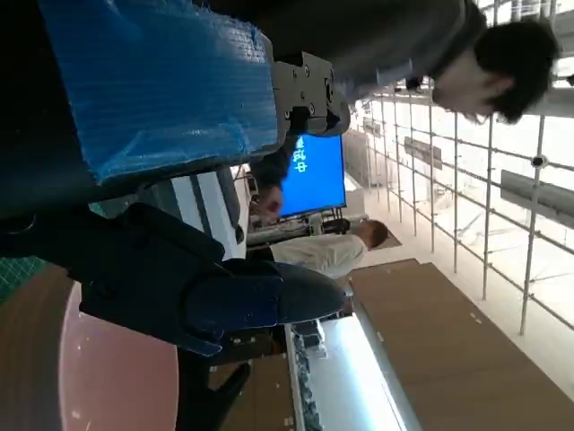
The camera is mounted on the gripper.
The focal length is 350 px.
estimated depth of the surface at column 252, row 399	2.27m.
sensor-to-surface at column 273, row 349 distance	2.66m.
viewer distance to the surface at column 262, row 418	2.14m.
the surface at column 230, row 196 → the surface at column 279, row 394 length	1.62m.
depth excess of the surface at column 499, row 263 over the surface at column 279, row 394	0.78m.
depth of the surface at column 293, row 388	2.33m.
the surface at column 230, row 196 camera range	1.25m.
